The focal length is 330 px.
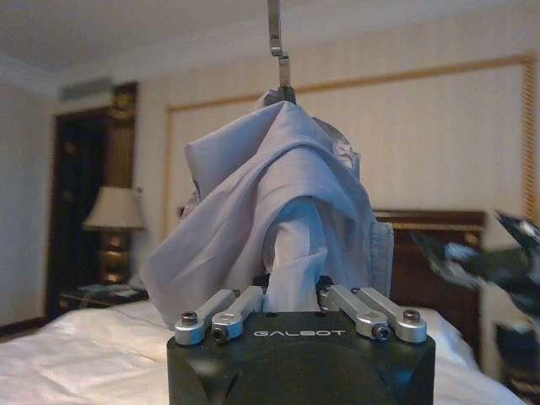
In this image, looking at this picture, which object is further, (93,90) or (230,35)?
(93,90)

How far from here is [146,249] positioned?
2.720 meters

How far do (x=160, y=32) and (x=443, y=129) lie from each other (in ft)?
7.017

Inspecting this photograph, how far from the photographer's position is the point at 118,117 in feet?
9.525

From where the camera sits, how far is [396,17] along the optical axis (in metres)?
1.961

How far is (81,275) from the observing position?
3301 mm

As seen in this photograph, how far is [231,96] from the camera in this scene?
2433mm

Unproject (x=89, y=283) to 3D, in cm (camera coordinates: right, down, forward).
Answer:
(-180.5, 76.2, 326.3)

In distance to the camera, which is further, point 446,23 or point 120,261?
point 120,261

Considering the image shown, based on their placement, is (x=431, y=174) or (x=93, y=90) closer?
(x=431, y=174)

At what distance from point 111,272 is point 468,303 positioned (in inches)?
93.24

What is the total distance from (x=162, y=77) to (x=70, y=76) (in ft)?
3.936

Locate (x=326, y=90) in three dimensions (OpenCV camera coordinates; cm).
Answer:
(34.8, -74.4, 212.6)

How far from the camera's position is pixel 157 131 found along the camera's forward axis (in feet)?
8.952

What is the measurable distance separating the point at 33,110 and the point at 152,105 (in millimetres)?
1412

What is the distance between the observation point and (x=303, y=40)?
87.03 inches

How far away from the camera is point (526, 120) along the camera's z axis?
65.33 inches
